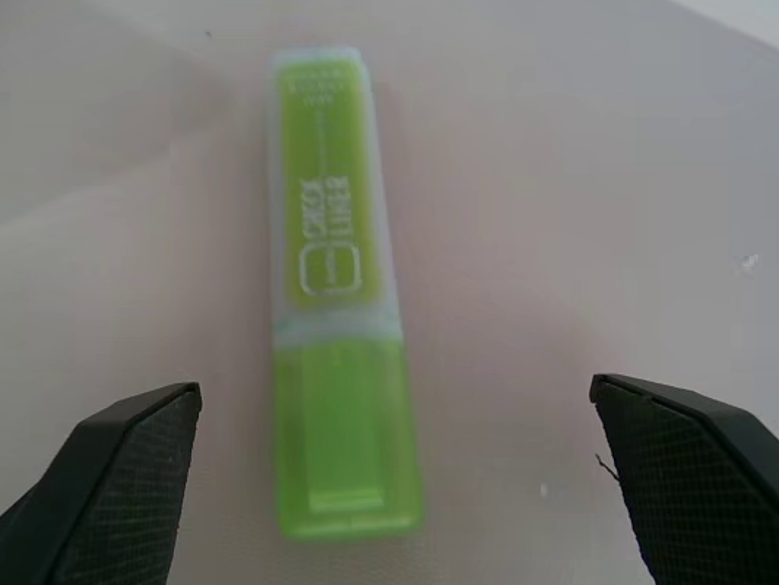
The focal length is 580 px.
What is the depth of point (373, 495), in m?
0.10
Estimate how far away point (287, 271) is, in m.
0.12
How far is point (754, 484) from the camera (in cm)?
6.3
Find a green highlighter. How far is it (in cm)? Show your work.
Position in the image: (335, 299)
Edge pixels: (273, 298), (395, 289)
Span in pixels = √((395 - 273)² + (298 - 289)²) = 122 px
Actual span ≈ 2.5 cm
Distance from the camera = focal length × actual span / span in pixels = 580 × 2.5 / 122 = 11.9 cm
